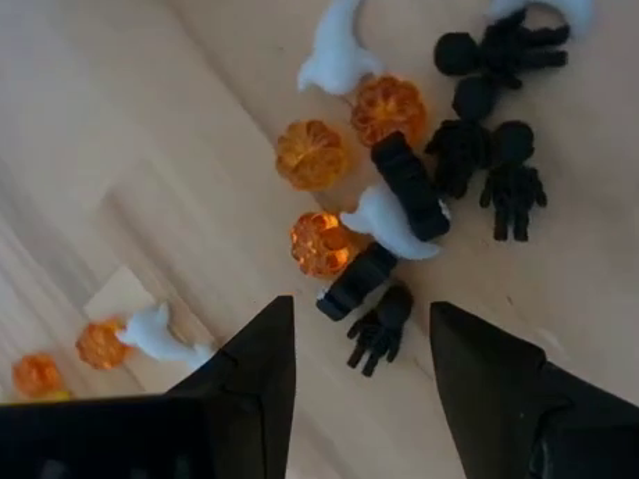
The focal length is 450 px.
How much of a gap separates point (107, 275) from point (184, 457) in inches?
7.65

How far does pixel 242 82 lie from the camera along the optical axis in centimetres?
16.0

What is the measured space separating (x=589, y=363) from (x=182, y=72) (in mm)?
173

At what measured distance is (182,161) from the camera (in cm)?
17.9

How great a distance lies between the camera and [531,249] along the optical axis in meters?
0.138

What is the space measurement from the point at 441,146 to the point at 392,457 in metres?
0.125

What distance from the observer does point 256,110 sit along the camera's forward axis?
0.529 ft

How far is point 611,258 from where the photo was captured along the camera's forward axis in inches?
5.10

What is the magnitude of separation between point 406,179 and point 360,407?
0.096 metres

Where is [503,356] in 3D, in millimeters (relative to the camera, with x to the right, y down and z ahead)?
(32, 20, 76)

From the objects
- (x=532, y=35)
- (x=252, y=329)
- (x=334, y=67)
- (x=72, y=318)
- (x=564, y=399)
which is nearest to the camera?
(x=564, y=399)

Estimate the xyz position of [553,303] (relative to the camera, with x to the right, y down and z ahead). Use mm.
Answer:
(75, 21, 139)

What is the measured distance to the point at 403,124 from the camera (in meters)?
0.134

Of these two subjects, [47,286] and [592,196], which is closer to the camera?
[592,196]

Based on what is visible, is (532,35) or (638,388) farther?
(638,388)

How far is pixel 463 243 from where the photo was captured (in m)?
0.145

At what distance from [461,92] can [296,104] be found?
5.7 cm

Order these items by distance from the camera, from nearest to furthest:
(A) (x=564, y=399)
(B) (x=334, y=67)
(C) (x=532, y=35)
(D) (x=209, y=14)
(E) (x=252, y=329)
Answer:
1. (A) (x=564, y=399)
2. (E) (x=252, y=329)
3. (C) (x=532, y=35)
4. (B) (x=334, y=67)
5. (D) (x=209, y=14)

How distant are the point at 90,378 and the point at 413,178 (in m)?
0.198

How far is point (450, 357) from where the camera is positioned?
9.0 cm

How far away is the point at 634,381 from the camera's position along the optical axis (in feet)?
0.445

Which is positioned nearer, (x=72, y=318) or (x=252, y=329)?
(x=252, y=329)

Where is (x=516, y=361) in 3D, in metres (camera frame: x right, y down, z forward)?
(0.033, 0.021, 0.073)
